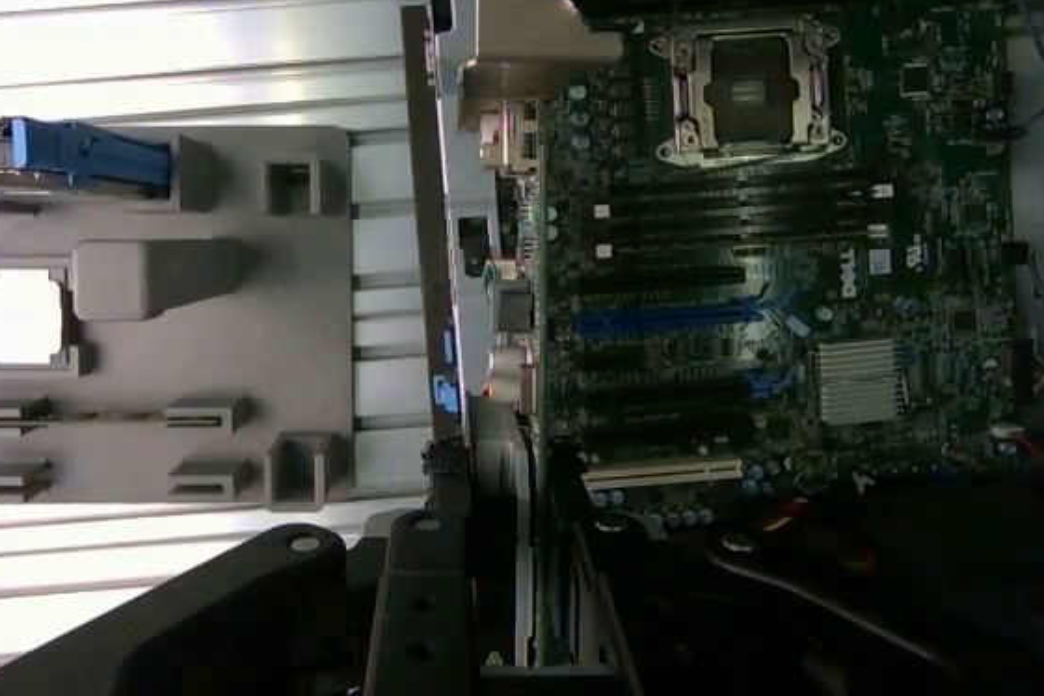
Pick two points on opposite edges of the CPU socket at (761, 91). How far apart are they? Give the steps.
Real size ~ 8.4 cm
Opposite edges: (672, 98), (828, 87)
Size in pixels = sqrt((828 - 672)**2 + (98 - 87)**2) = 156 px
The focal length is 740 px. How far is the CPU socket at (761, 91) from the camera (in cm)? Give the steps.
Depth = focal length * real size / size in pixels = 740 * 8.4 / 156 = 39.8 cm
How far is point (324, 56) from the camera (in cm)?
40.2
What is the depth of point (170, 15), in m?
0.401
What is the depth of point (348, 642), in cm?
9.9
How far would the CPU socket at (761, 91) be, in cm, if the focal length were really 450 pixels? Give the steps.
Depth = focal length * real size / size in pixels = 450 * 8.4 / 156 = 24.2 cm
